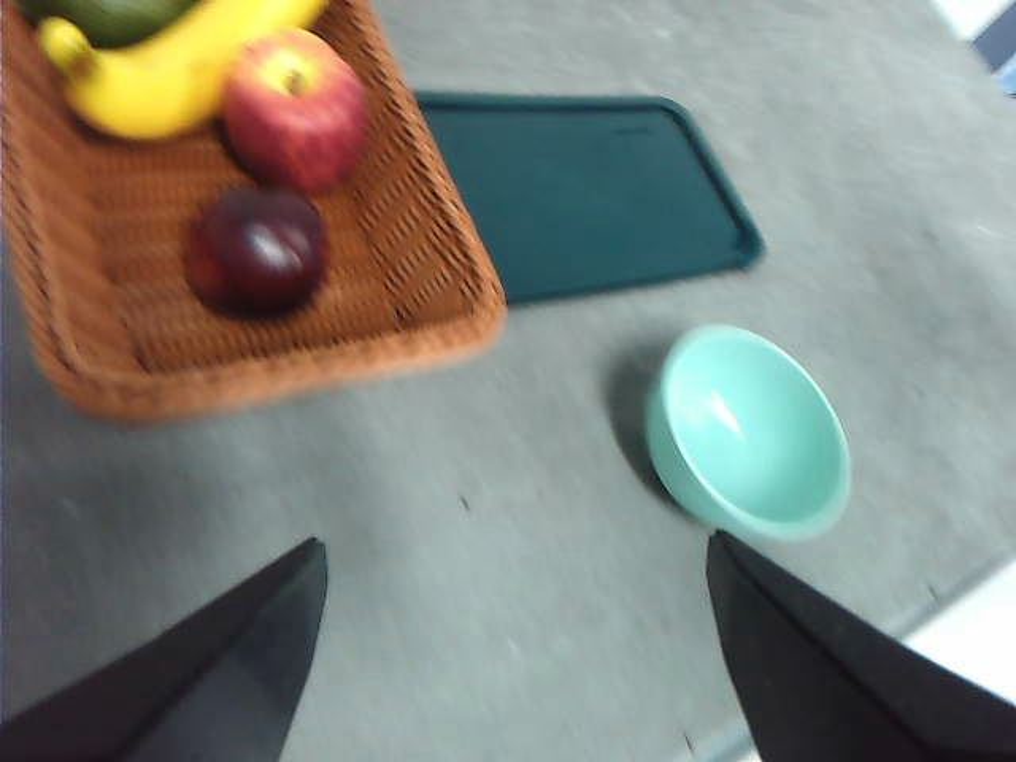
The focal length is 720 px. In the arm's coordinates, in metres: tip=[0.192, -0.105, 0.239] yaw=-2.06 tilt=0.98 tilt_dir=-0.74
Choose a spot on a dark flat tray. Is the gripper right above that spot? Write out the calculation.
Dark flat tray: pixel (588, 191)
Going straight down, the gripper lands at: (332, 730)
Error right in the picture ≈ 0.127 m
Error up in the picture ≈ 0.347 m
Picture right, in the arm's axes = (cos(yaw), sin(yaw)) = (cos(-2.06), sin(-2.06)) = (-0.470, -0.883)
Picture up, in the arm's axes = (-sin(yaw), cos(yaw)) = (0.883, -0.470)
Move = error right × picture right + error up × picture up = 0.127 × (-0.470, -0.883) + 0.347 × (0.883, -0.470) = (0.247, -0.275) m
Goal = tip + move = (0.192, -0.105) + (0.247, -0.275) = (0.439, -0.380) m
Distance to move = √(0.247² + (-0.275)²) = 0.370 m
Lined up (within 0.02 m)? 0.370 ≥ 0.02, so no
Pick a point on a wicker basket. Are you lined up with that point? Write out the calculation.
Wicker basket: pixel (96, 340)
Going straight down, the gripper lands at: (332, 730)
Error right in the picture ≈ -0.119 m
Error up in the picture ≈ 0.130 m
Picture right, in the arm's axes = (cos(yaw), sin(yaw)) = (cos(-2.06), sin(-2.06)) = (-0.470, -0.883)
Picture up, in the arm's axes = (-sin(yaw), cos(yaw)) = (0.883, -0.470)
Move = error right × picture right + error up × picture up = -0.119 × (-0.470, -0.883) + 0.130 × (0.883, -0.470) = (0.171, 0.044) m
Goal = tip + move = (0.192, -0.105) + (0.171, 0.044) = (0.363, -0.061) m
Distance to move = √(0.171² + 0.044²) = 0.177 m
Lined up (within 0.02 m)? 0.177 ≥ 0.02, so no
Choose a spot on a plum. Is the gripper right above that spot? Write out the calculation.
Plum: pixel (256, 248)
Going straight down, the gripper lands at: (332, 730)
Error right in the picture ≈ -0.068 m
Error up in the picture ≈ 0.172 m
Picture right, in the arm's axes = (cos(yaw), sin(yaw)) = (cos(-2.06), sin(-2.06)) = (-0.470, -0.883)
Picture up, in the arm's axes = (-sin(yaw), cos(yaw)) = (0.883, -0.470)
Move = error right × picture right + error up × picture up = -0.068 × (-0.470, -0.883) + 0.172 × (0.883, -0.470) = (0.184, -0.021) m
Goal = tip + move = (0.192, -0.105) + (0.184, -0.021) = (0.376, -0.126) m
Distance to move = √(0.184² + (-0.021)²) = 0.185 m
Lined up (within 0.02 m)? 0.185 ≥ 0.02, so no
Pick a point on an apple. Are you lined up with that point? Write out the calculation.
Apple: pixel (297, 108)
Going straight down, the gripper lands at: (332, 730)
Error right in the picture ≈ -0.065 m
Error up in the picture ≈ 0.254 m
Picture right, in the arm's axes = (cos(yaw), sin(yaw)) = (cos(-2.06), sin(-2.06)) = (-0.470, -0.883)
Picture up, in the arm's axes = (-sin(yaw), cos(yaw)) = (0.883, -0.470)
Move = error right × picture right + error up × picture up = -0.065 × (-0.470, -0.883) + 0.254 × (0.883, -0.470) = (0.255, -0.062) m
Goal = tip + move = (0.192, -0.105) + (0.255, -0.062) = (0.447, -0.167) m
Distance to move = √(0.255² + (-0.062)²) = 0.262 m
Lined up (within 0.02 m)? 0.262 ≥ 0.02, so no
